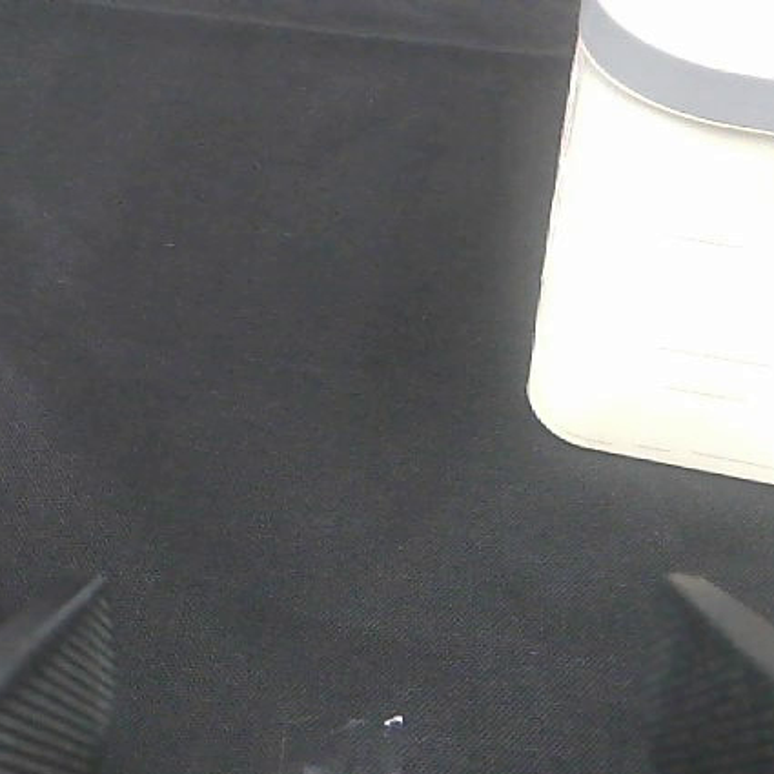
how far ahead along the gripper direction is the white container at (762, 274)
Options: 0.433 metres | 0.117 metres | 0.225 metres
0.225 metres
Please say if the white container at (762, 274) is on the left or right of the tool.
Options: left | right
right
